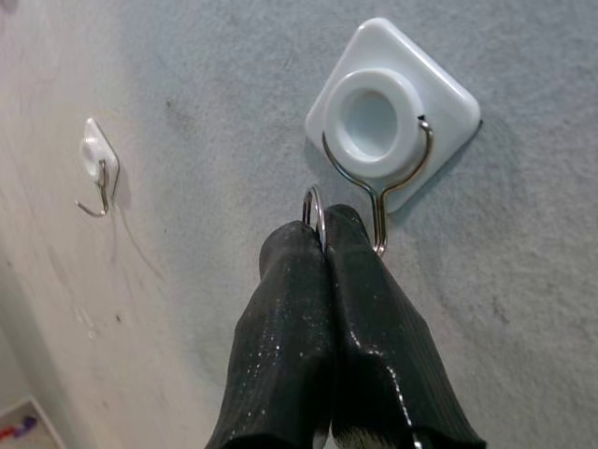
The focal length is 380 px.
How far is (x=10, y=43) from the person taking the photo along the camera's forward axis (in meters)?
0.33

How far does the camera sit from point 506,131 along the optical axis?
92 millimetres

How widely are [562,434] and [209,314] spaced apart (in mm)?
178

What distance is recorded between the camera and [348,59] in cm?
11.0

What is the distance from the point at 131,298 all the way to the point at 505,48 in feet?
1.03

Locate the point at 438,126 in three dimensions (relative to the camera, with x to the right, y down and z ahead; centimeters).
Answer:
(3.7, -2.4, 9.8)

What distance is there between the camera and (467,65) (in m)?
0.09

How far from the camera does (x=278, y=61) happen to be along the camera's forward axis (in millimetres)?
133

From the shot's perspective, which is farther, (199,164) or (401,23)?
(199,164)

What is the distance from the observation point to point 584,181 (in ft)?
0.28

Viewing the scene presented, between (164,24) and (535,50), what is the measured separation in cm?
15.6

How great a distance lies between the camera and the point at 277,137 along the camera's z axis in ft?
0.48

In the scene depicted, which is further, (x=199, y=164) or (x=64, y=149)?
(x=64, y=149)

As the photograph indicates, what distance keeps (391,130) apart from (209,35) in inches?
3.72

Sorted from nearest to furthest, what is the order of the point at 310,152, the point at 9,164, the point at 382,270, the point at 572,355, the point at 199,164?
the point at 382,270 → the point at 572,355 → the point at 310,152 → the point at 199,164 → the point at 9,164

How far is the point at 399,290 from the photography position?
7.1cm

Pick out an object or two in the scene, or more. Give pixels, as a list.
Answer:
- ring [313,209]

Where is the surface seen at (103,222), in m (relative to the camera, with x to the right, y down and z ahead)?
(-0.159, 0.002, 0.304)
